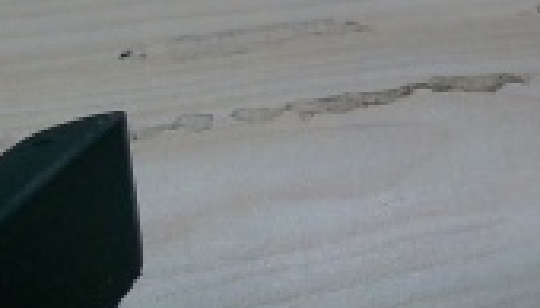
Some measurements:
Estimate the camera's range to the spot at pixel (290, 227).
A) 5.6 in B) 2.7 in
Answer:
A
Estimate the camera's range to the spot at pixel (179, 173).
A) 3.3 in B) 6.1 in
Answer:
B
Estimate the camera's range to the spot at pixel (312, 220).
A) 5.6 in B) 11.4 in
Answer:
A
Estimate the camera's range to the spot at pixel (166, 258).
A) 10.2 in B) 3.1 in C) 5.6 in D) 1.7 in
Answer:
C
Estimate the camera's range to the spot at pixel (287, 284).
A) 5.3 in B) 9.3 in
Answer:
A
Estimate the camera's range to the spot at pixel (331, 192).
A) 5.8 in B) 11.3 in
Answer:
A
